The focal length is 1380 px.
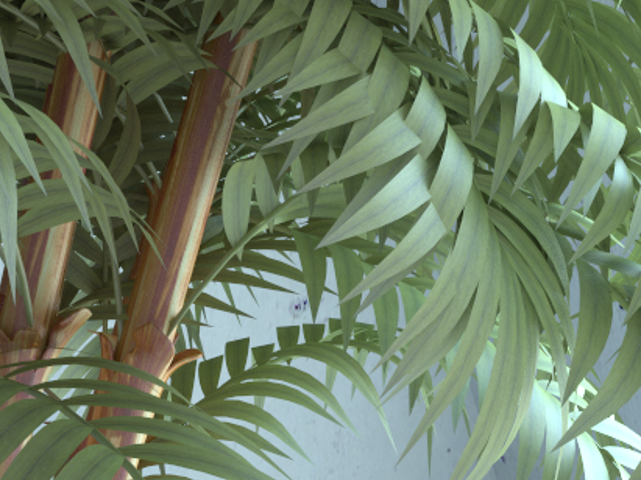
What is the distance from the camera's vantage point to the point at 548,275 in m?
0.55

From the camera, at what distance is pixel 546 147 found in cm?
56

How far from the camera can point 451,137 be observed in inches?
21.3

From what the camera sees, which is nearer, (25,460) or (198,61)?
(25,460)

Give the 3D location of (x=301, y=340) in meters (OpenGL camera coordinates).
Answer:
(-0.03, -0.16, -2.20)

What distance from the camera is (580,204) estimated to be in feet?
6.61

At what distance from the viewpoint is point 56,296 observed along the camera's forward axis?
0.68 meters

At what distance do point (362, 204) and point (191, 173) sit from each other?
20 cm

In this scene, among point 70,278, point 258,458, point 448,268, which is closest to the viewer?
point 448,268

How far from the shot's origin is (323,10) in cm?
58

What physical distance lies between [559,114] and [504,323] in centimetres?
9

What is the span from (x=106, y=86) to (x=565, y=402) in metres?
0.29

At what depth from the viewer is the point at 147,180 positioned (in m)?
0.77

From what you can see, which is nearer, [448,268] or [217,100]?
[448,268]

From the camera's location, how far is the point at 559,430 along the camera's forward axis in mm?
637

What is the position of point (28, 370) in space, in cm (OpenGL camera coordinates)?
(-13, -6, -63)

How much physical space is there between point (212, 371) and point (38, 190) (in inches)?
10.1

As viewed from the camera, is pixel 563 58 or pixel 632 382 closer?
pixel 632 382

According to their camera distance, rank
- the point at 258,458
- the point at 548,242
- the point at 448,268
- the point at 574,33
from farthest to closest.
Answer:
the point at 258,458
the point at 574,33
the point at 548,242
the point at 448,268

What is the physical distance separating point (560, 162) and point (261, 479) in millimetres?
200

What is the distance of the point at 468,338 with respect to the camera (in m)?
0.51

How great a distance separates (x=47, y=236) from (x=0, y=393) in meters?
0.12

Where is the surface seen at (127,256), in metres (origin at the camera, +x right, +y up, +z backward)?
(-0.11, -0.01, -0.78)
